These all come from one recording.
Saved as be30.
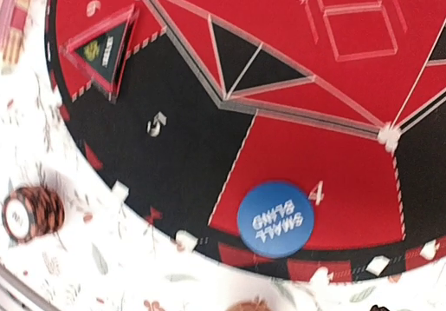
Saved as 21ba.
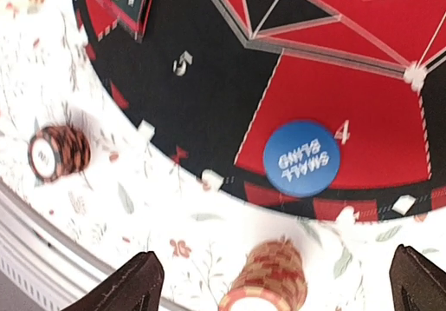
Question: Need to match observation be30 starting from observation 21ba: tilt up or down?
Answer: Up

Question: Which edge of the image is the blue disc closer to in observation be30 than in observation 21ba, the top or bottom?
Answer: Bottom

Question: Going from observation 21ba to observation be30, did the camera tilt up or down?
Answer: Up

